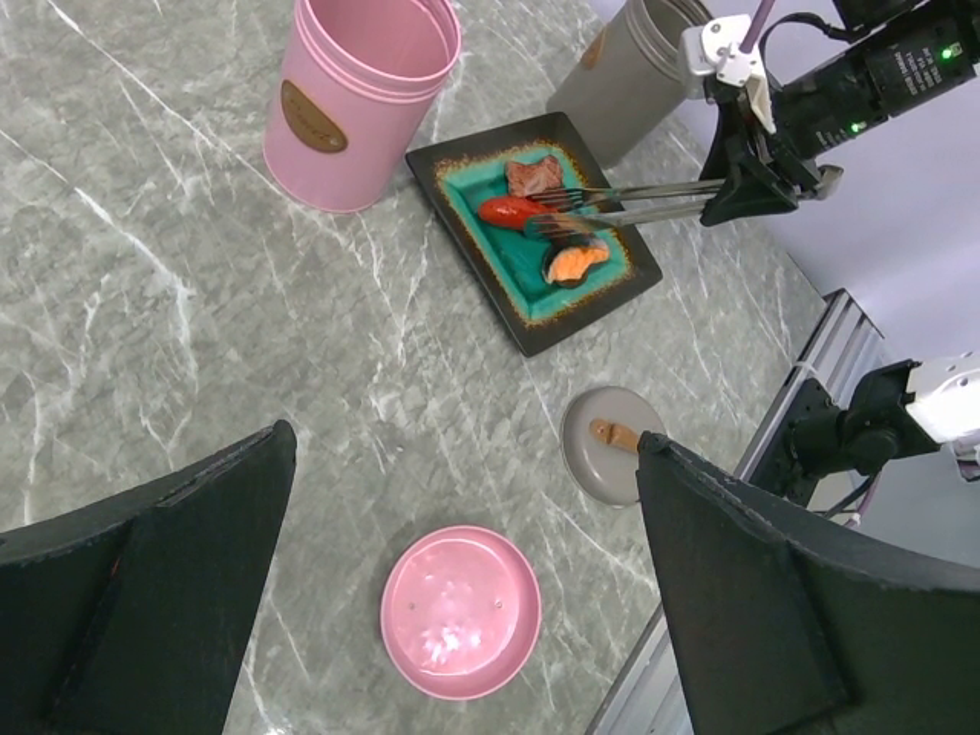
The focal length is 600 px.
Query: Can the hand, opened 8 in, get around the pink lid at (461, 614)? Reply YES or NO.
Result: YES.
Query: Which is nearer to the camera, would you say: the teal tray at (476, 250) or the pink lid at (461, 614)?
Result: The pink lid.
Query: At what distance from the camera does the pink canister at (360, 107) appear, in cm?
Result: 38.2 cm.
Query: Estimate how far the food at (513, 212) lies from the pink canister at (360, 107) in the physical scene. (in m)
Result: 0.193 m.
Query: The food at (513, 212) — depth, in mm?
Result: 542 mm.
